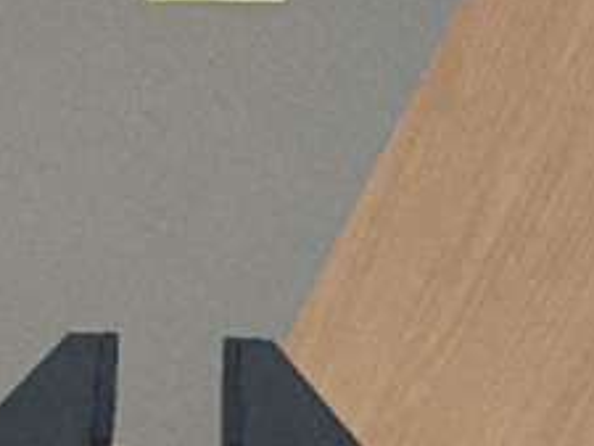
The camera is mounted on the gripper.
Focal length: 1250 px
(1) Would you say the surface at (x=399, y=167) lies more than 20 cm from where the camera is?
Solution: yes
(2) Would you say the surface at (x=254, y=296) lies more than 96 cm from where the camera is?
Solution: no
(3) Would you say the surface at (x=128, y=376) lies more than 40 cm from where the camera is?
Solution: yes
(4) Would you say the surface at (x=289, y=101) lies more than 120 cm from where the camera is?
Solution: no
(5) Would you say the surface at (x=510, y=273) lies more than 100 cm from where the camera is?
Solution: no
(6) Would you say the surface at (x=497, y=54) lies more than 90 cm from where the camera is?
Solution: no
